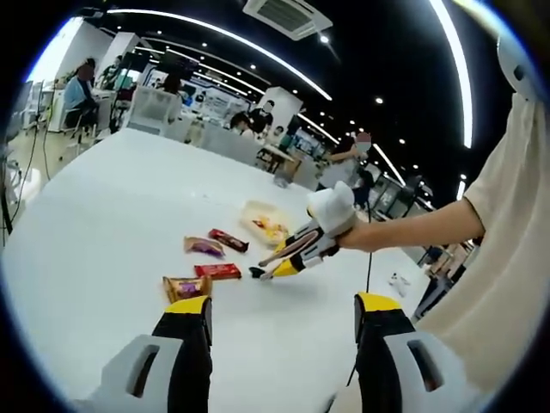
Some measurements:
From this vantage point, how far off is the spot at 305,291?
About 0.391 meters.
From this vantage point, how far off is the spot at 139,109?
About 1.139 meters.
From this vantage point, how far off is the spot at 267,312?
About 0.290 meters.
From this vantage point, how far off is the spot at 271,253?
About 0.459 meters.
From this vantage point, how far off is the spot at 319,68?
About 2.894 meters.
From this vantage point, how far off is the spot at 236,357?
About 0.189 meters.
